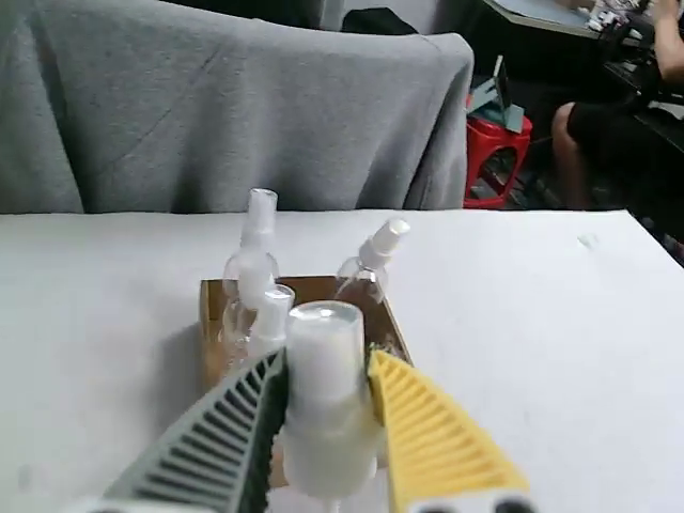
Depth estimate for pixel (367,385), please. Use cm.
12.5 centimetres
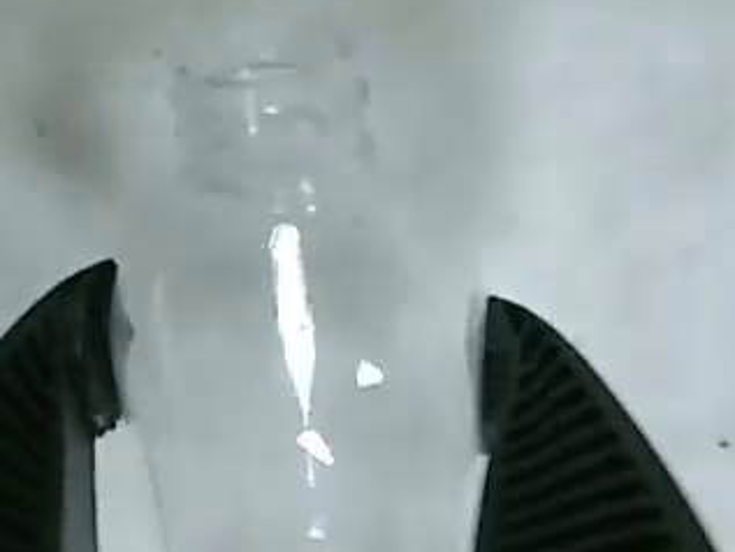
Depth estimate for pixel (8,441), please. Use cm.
10.3 centimetres
